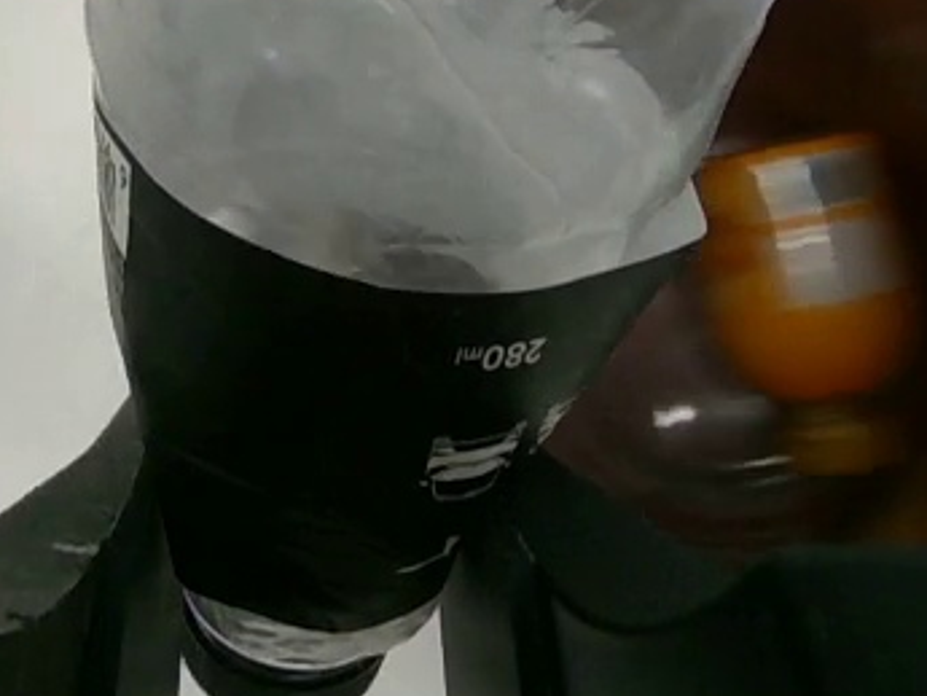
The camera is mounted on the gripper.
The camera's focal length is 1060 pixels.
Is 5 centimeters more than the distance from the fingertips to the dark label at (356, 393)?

no

